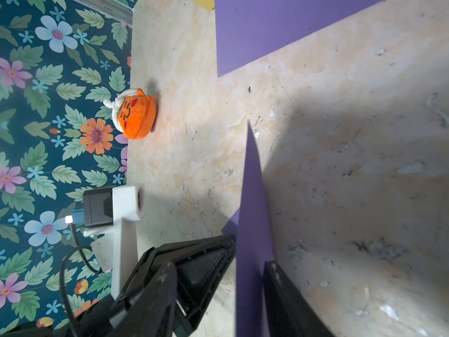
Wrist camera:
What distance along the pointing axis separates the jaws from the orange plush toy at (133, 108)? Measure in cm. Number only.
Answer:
29.7
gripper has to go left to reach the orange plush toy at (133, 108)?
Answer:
Yes
